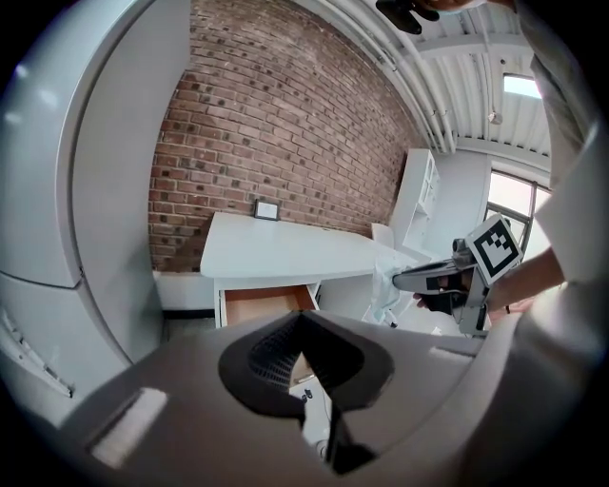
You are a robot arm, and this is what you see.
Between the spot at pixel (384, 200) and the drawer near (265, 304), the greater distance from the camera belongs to the spot at pixel (384, 200).
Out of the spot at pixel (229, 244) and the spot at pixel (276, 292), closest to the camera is the spot at pixel (229, 244).
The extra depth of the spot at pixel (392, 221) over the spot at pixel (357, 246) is 75.6 cm.
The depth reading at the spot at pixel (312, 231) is 87.8 cm.
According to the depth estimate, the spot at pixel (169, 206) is 57.1 cm from the camera.
